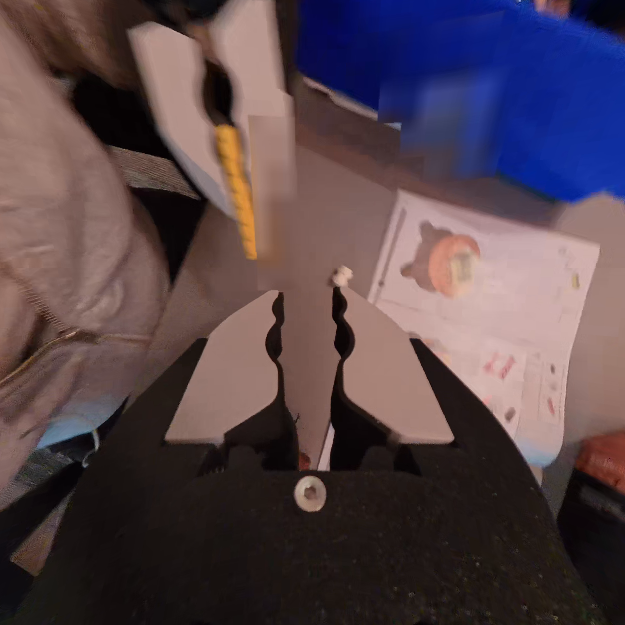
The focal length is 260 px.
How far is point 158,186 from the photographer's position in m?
0.932

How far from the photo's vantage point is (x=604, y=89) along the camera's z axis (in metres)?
0.138

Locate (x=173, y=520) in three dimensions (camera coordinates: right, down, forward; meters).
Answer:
(-0.024, 0.036, 0.046)

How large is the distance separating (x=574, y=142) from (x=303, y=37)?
0.206 metres

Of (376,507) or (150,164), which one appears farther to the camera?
(150,164)

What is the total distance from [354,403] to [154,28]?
0.598 ft

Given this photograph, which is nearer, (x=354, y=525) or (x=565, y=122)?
(x=354, y=525)

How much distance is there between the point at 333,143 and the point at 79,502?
272 mm

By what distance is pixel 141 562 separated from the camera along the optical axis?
0.041 m

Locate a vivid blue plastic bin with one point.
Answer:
(473, 84)

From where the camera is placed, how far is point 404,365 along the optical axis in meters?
0.082

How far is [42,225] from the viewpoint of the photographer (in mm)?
145

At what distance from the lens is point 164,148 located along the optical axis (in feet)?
1.066

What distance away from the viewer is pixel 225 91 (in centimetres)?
15.0

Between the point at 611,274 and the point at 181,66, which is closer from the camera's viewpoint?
the point at 181,66

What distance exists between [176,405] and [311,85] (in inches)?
11.34

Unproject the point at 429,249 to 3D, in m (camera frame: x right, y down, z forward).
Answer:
(0.102, -0.054, 0.228)

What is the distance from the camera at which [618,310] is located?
0.724 ft
